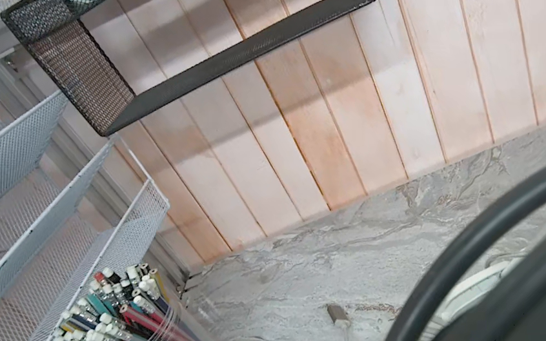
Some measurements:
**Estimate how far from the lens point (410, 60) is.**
60.1cm.

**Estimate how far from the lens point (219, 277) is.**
69.0cm.

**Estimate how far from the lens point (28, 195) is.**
60.0cm.

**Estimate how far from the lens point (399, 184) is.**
66.8cm.

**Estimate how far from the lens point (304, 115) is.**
65.5cm.

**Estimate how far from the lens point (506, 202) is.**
7.0cm.

